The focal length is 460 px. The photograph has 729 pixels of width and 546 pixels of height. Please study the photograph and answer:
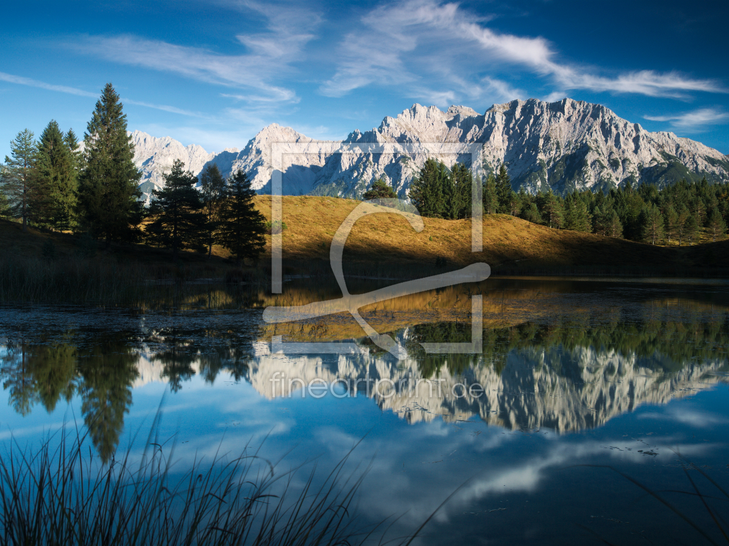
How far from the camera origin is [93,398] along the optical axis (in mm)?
5408

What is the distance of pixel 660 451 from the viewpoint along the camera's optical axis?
13.2ft

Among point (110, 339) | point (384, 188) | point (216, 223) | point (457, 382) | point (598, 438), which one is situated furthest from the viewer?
point (384, 188)

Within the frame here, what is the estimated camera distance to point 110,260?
97.9 feet

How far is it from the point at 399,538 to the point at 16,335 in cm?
934

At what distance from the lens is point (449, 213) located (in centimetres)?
7795

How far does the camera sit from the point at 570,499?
3.22 meters

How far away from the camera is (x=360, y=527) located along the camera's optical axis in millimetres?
2890

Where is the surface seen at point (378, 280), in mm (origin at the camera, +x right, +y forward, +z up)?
(1010, 32703, -554)

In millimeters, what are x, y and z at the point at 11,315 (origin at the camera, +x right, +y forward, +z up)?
(-8763, 11728, -1050)

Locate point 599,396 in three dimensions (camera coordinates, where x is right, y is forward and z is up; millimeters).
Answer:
(2909, 5626, -1524)

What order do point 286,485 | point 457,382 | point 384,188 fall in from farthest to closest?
1. point 384,188
2. point 457,382
3. point 286,485

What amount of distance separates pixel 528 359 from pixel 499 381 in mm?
1571

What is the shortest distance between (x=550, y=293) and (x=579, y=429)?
726 inches

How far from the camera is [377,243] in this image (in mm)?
54008

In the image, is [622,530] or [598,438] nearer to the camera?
[622,530]

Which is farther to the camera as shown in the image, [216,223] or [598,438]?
[216,223]

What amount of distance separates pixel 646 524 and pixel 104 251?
4117 cm

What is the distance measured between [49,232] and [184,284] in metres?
27.2

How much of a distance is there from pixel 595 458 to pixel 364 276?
3262 centimetres

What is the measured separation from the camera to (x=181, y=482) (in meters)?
3.46

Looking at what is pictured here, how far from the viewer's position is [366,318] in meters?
12.9
